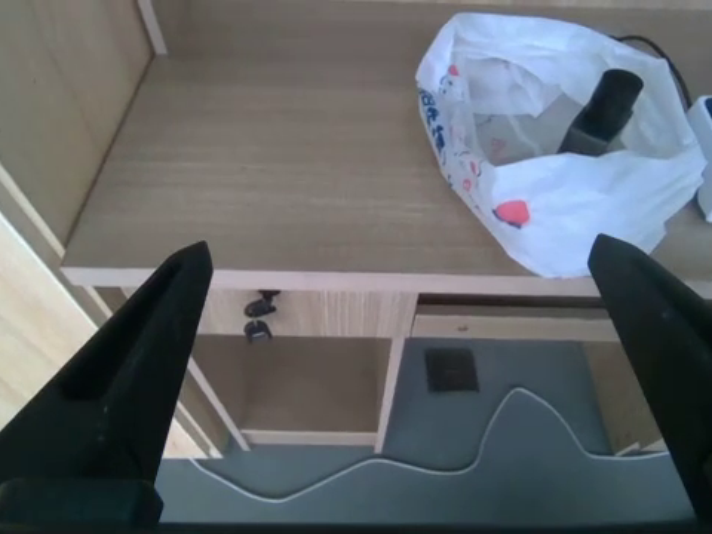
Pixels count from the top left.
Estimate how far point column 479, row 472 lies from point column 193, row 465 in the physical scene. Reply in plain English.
A straight line from point column 193, row 465 to point column 479, row 472 would be 548 millimetres long.
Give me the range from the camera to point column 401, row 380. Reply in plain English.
The distance from the camera to point column 401, row 380 is 1040 millimetres.
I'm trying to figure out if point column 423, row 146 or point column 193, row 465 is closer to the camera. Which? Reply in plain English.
In the comparison between point column 423, row 146 and point column 193, row 465, the closer to the camera is point column 423, row 146.
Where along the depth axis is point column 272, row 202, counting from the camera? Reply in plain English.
In this image, the depth of point column 272, row 202 is roughly 446 millimetres.
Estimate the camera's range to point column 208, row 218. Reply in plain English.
Seen from the camera, point column 208, row 218 lies at a depth of 434 millimetres.
